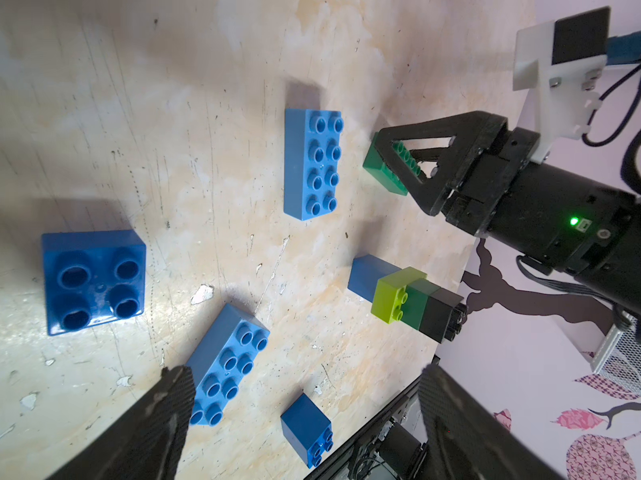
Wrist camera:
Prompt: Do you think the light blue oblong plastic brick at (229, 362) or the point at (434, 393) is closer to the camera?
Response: point at (434, 393)

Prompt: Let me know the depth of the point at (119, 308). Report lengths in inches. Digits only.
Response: 4.2

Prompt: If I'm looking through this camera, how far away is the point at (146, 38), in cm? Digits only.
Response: 10.0

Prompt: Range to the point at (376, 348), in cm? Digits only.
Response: 40.0

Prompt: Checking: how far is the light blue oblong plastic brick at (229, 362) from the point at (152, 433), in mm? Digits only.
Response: 93

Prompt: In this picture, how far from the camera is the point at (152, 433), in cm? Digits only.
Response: 7.0

